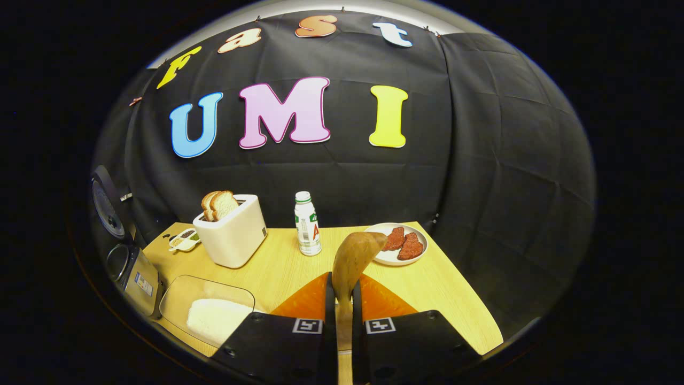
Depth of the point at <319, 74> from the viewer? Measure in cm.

It's about 51.8 cm away.

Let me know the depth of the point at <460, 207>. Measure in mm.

709 mm from the camera.

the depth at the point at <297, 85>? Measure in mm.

The camera is 524 mm from the point at <297, 85>.

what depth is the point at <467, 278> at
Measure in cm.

63.1 cm from the camera.

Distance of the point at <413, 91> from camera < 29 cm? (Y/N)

N

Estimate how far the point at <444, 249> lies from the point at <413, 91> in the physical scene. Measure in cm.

Roughly 92.9 cm in a straight line.

